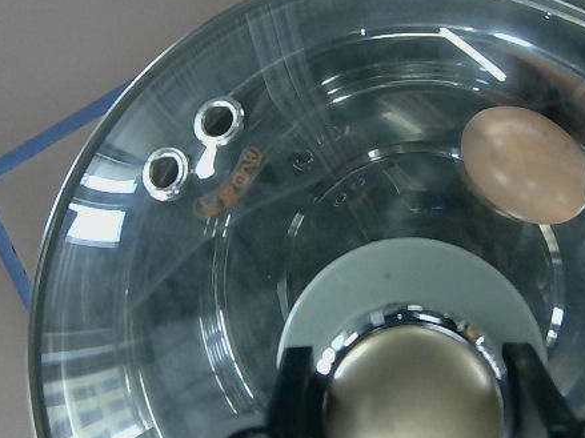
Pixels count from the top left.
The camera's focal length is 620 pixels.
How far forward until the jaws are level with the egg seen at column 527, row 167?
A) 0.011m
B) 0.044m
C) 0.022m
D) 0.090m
D
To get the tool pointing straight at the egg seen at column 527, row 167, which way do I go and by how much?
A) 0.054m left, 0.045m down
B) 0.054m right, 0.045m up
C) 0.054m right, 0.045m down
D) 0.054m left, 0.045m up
B
